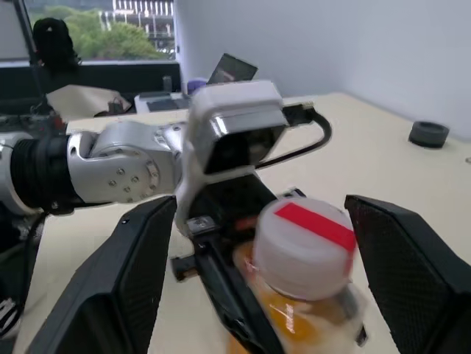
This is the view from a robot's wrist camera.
is the white cap thinner than 8 centimetres across
(yes/no)
yes

